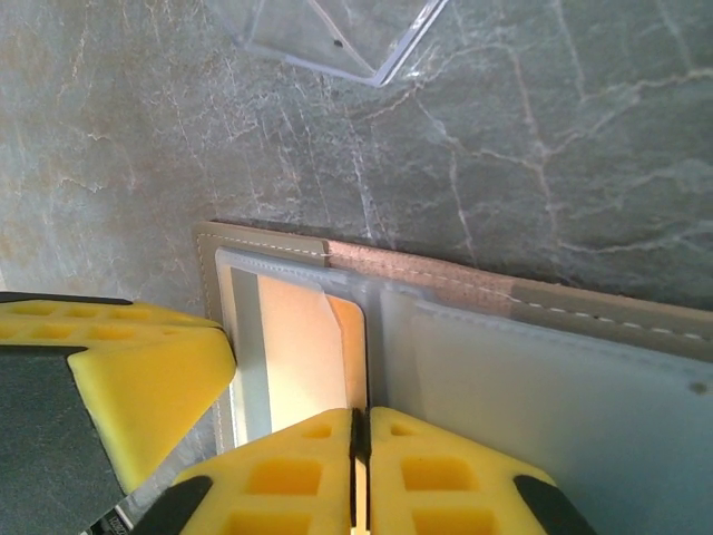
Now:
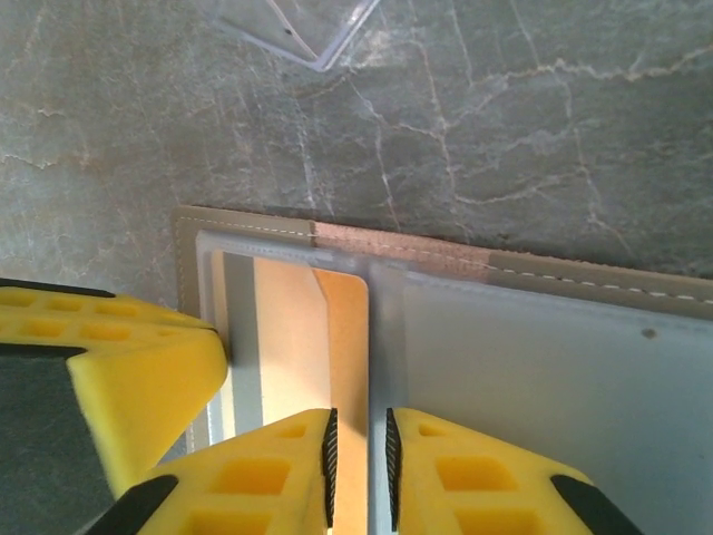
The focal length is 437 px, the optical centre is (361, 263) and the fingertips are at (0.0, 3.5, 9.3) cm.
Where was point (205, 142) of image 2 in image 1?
[249, 168]
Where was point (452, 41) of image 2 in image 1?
[555, 42]
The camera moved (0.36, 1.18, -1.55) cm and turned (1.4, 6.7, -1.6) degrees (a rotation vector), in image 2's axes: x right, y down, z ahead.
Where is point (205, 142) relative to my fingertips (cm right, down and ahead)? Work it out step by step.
In image 1: (249, 168)
Lens distortion: small
Corrected for the turn = (249, 168) rotated by (-1.4, -6.7, 1.6) degrees = (196, 172)
Parallax in y = 172 - 142 = 30 px
Pixels from centre = 172 - 263 = -91 px
Depth = (focal length · move down - pixels from centre · move ahead) / parallax = (437 · 1.18 - (-91) · (-1.55)) / 30 = (515.66 - 141.05) / 30 = 374.61 / 30 = 12.5 cm
Right of the camera = (x - centre x) · depth / focal length = (205 - 361) · 12.5 / 437 = -4.5 cm
Down from the camera = (y - centre y) · depth / focal length = (142 - 263) · 12.5 / 437 = -3.5 cm
From the fingertips = (right, down, depth) - fingertips = (-4.5, -3.5, 12.5) - (0.0, 3.5, 9.3) = (-4.5, -7.0, 3.2) cm
Would the fingertips close on that exact spot? no
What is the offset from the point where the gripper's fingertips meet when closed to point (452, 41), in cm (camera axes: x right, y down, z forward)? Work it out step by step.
In image 1: (555, 42)
Lens distortion: small
Corrected for the turn = (555, 42) rotated by (-1.4, -6.7, 1.6) degrees = (500, 69)
Parallax in x = 500 - 452 = 48 px
Pixels from centre = 500 - 361 = 139 px
Depth = (focal length · move right - pixels from centre · move ahead) / parallax = (437 · 0.36 - 139 · (-1.55)) / 48 = (157.32 - (-215.45)) / 48 = 372.77 / 48 = 7.8 cm
Right of the camera = (x - centre x) · depth / focal length = (452 - 361) · 7.8 / 437 = 1.6 cm
Down from the camera = (y - centre y) · depth / focal length = (41 - 263) · 7.8 / 437 = -4.0 cm
From the fingertips = (right, down, depth) - fingertips = (1.6, -4.0, 7.8) - (0.0, 3.5, 9.3) = (1.6, -7.5, -1.5) cm
Would the fingertips close on that exact spot? no
